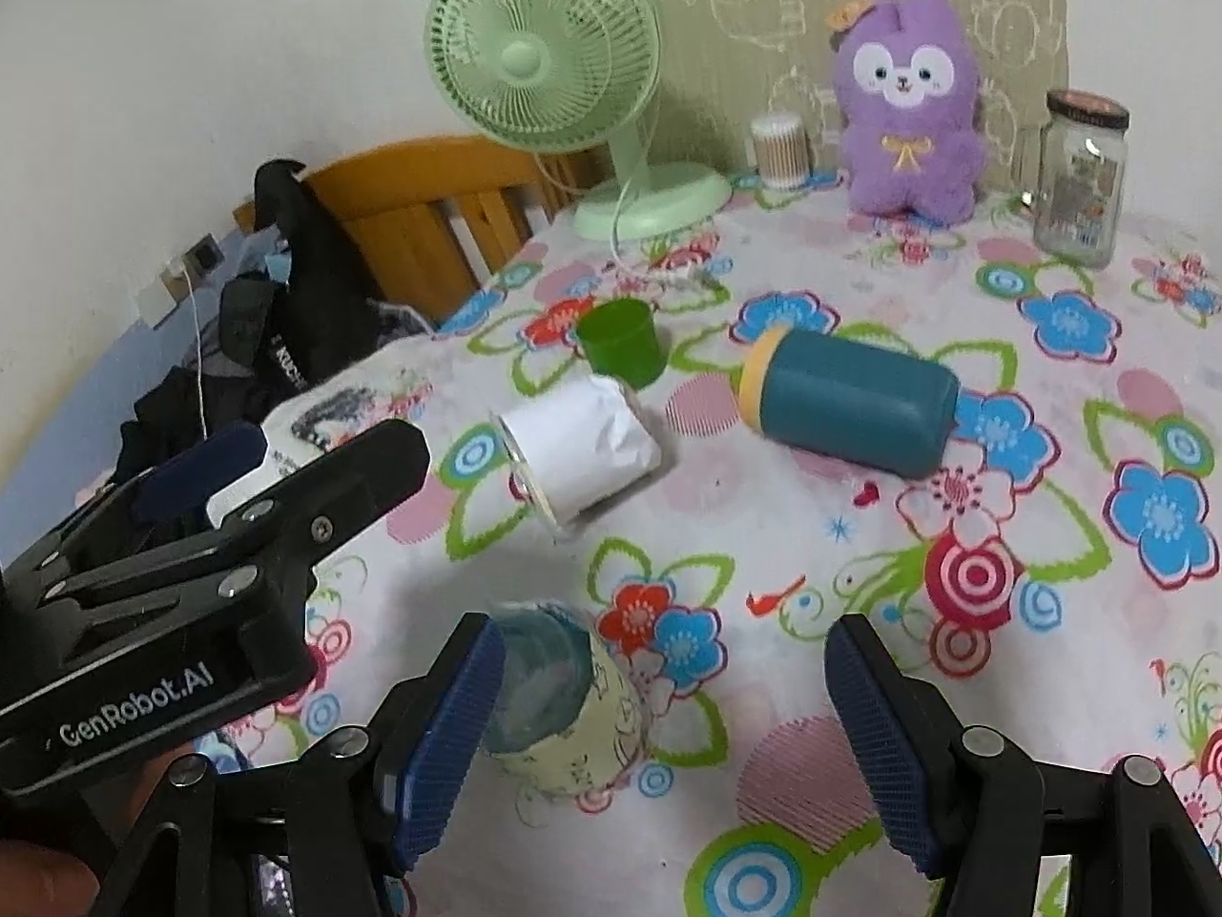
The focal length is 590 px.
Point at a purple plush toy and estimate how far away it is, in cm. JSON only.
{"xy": [908, 76], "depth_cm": 38.7}
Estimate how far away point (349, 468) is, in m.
0.11
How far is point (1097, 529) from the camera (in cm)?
24.3
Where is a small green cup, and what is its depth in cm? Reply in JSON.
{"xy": [617, 335], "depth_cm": 39.6}
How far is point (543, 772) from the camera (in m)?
0.19
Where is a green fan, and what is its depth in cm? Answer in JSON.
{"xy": [543, 42], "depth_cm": 36.6}
